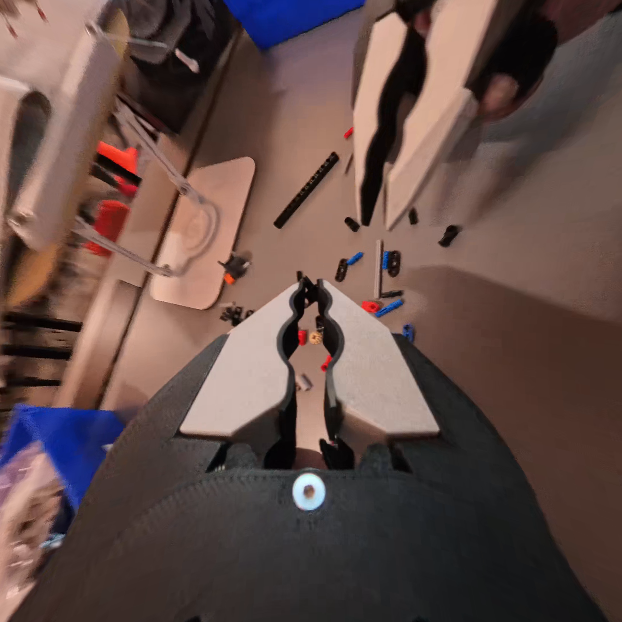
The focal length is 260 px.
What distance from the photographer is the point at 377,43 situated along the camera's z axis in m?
0.140

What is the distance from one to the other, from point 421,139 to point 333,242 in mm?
149

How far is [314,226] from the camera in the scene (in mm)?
285

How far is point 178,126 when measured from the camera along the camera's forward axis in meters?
0.506

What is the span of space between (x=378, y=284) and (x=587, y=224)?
13.7 cm

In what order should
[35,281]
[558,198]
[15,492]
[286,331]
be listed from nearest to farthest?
[286,331] → [558,198] → [35,281] → [15,492]

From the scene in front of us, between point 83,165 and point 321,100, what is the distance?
0.885ft

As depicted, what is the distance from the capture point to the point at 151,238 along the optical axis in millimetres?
470

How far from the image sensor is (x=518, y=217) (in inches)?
7.43

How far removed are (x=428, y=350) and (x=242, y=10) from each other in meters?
0.520

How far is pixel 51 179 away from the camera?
209 mm

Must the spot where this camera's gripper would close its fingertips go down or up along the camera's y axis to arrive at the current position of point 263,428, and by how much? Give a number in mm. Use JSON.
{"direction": "down", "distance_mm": 46}

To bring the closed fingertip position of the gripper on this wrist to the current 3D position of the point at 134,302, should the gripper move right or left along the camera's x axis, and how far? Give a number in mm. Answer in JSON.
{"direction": "left", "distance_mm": 304}

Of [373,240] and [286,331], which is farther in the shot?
[373,240]

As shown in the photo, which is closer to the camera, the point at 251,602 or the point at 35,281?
the point at 251,602

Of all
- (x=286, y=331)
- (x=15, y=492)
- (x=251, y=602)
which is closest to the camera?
(x=251, y=602)

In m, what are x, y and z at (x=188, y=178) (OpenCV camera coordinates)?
(-0.209, -0.225, 0.445)

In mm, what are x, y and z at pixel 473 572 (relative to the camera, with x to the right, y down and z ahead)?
(25, 40, 40)

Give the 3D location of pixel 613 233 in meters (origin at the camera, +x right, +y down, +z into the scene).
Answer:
(0.187, -0.048, 0.161)

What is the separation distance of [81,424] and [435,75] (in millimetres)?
486

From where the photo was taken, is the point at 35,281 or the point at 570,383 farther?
the point at 35,281

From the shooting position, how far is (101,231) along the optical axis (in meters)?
2.027

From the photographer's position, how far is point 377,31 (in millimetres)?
140

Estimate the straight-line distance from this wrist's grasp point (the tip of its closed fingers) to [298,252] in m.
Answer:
0.145

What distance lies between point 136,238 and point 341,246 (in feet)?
1.465

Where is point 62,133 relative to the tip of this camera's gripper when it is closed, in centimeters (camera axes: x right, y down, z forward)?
(-20.3, -13.0, 6.2)

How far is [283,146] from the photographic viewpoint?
342mm
